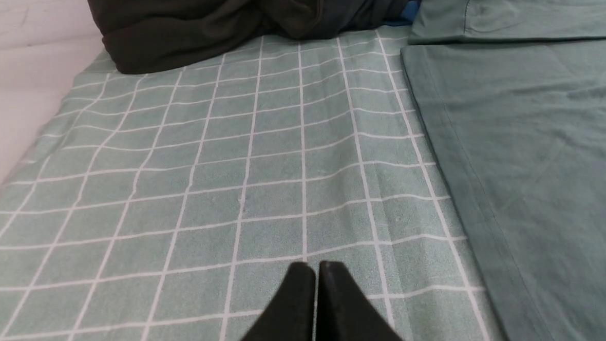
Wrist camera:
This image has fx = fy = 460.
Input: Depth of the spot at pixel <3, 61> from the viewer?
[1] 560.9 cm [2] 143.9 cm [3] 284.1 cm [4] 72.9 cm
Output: [4] 72.9 cm
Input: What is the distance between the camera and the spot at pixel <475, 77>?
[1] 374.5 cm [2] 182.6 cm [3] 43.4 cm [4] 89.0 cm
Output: [3] 43.4 cm
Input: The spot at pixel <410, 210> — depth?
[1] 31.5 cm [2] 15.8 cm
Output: [1] 31.5 cm
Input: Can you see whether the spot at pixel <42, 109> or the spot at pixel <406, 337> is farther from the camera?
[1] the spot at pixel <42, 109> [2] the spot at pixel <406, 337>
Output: [1] the spot at pixel <42, 109>
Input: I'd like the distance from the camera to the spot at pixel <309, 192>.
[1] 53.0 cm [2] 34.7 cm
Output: [2] 34.7 cm
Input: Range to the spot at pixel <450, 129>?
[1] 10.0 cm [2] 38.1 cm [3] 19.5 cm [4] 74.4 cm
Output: [2] 38.1 cm
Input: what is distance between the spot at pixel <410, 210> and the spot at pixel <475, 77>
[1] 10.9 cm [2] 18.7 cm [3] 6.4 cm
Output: [2] 18.7 cm
